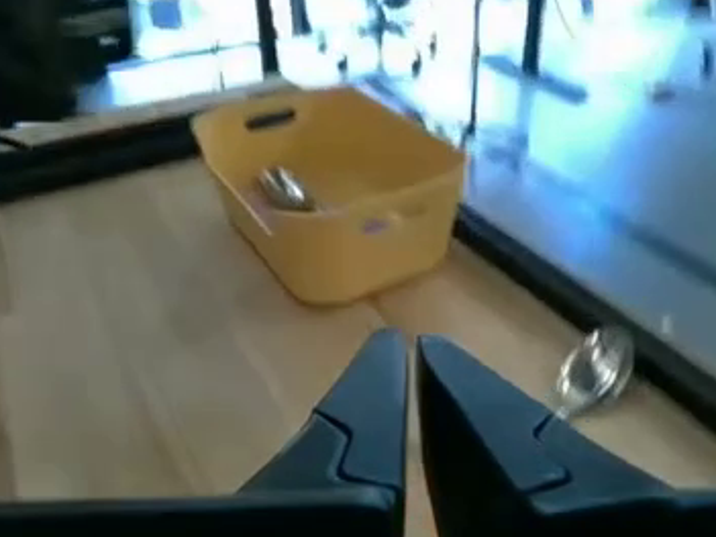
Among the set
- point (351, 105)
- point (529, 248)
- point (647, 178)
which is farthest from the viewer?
point (647, 178)

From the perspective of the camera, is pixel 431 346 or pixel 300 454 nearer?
pixel 300 454

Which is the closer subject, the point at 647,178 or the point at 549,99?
the point at 647,178

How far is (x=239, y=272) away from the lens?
47.8 centimetres

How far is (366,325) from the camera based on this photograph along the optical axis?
426 mm

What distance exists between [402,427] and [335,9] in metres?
3.74

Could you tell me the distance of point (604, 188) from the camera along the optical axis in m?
2.36

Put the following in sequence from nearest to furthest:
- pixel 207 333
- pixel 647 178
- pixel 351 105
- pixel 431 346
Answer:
pixel 431 346 → pixel 207 333 → pixel 351 105 → pixel 647 178

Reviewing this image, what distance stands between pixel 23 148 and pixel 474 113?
8.172 ft

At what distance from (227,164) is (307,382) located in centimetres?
23.3

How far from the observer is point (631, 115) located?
2.88 m

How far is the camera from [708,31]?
3741 mm

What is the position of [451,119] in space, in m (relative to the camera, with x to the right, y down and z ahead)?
(0.420, -0.666, 2.927)

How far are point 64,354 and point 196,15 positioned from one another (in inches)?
129.49

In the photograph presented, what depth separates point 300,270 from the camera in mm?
422

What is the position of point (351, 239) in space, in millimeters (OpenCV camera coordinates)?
(-4, -18, 406)

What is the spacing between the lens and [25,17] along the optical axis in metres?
0.32

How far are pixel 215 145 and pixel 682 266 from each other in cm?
178.6

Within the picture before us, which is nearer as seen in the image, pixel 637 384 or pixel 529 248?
pixel 637 384

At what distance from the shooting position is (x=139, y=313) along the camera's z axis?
44.4cm

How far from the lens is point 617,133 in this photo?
8.960 feet

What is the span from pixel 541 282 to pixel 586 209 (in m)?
1.93

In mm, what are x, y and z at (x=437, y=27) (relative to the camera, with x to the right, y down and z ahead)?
(449, -1353, 3657)
